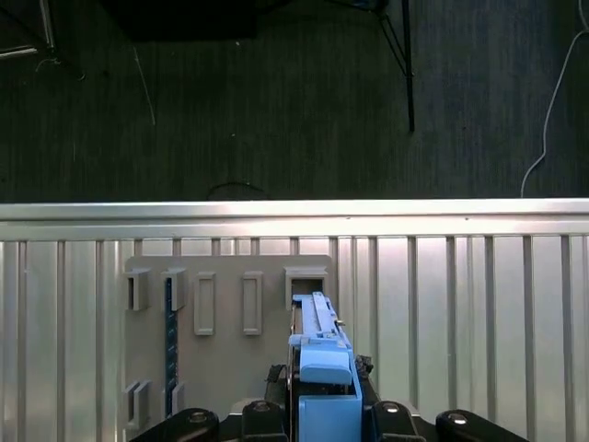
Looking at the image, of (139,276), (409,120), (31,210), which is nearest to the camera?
(139,276)

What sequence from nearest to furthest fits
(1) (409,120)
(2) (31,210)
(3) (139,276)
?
(3) (139,276)
(2) (31,210)
(1) (409,120)

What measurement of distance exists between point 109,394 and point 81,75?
113.4cm

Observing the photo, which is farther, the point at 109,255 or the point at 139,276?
the point at 109,255

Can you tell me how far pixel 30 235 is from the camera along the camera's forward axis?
14.13 inches

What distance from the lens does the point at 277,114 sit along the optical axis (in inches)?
44.94

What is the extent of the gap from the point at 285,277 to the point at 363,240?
88 millimetres

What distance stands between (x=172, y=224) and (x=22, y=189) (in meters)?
1.093

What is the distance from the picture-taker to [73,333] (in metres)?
0.362

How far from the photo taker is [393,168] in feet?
3.732

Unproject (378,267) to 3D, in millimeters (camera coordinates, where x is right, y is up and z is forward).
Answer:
(85, -43, 365)

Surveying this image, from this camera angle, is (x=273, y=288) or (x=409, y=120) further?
(x=409, y=120)

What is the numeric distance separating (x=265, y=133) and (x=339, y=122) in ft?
0.766

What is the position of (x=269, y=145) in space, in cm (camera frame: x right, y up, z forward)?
(-7.8, 25.0, 114.1)

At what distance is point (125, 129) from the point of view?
3.771 feet

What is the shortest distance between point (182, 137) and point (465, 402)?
1046mm

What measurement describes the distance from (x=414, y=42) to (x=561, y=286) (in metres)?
1.011

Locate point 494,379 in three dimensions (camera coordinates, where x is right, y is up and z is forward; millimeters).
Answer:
(204, -157, 366)

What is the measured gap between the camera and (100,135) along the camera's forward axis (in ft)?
3.771

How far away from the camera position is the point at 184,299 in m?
0.348

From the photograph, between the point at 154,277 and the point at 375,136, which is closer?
the point at 154,277

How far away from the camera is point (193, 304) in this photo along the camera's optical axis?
0.351 m

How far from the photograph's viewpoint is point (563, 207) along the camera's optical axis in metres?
0.365
